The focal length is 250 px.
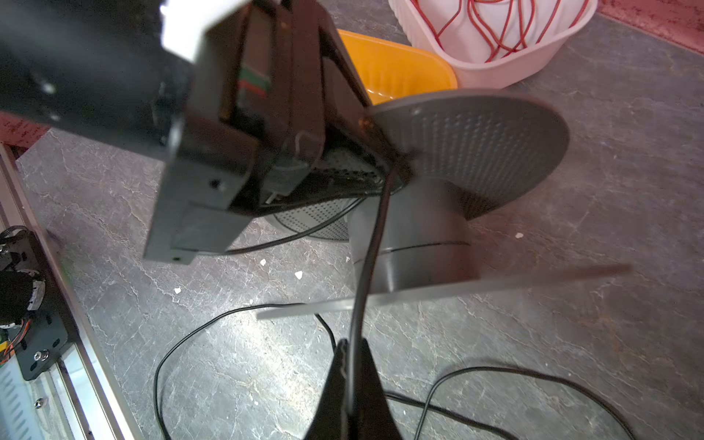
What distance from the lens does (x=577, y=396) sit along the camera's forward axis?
21.5 centimetres

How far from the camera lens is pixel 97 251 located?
347 mm

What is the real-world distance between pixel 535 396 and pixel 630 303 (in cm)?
11.8

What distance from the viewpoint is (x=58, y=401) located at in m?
0.298

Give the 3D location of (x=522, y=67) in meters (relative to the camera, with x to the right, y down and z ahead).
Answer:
(0.186, -0.146, 0.262)

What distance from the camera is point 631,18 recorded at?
0.307 meters

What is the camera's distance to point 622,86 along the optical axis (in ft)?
0.914

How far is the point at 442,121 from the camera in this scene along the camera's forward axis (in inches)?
4.15

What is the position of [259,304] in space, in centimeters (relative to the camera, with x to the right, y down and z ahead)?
(-10.2, 9.9, 28.6)

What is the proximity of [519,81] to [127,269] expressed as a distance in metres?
0.552

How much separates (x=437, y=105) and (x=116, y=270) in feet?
1.425

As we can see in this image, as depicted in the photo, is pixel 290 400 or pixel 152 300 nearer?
pixel 290 400

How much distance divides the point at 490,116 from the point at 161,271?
0.388 metres

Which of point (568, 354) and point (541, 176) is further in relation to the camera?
point (568, 354)

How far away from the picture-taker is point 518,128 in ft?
0.374

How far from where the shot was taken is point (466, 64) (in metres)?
0.247

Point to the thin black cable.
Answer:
(367, 266)

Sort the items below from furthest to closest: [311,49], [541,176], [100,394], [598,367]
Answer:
[100,394]
[598,367]
[541,176]
[311,49]
